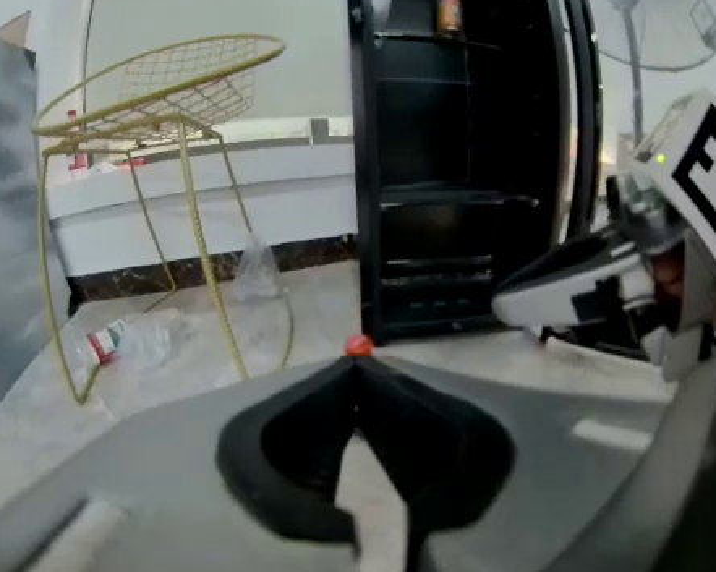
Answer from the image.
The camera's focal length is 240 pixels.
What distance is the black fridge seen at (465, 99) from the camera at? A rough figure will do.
Around 47 cm.

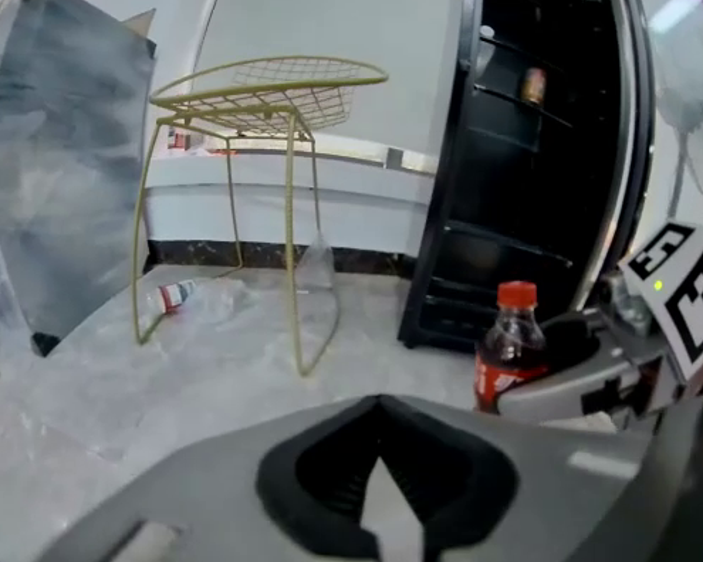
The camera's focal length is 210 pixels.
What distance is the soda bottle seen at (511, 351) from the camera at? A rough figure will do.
Around 12 cm.

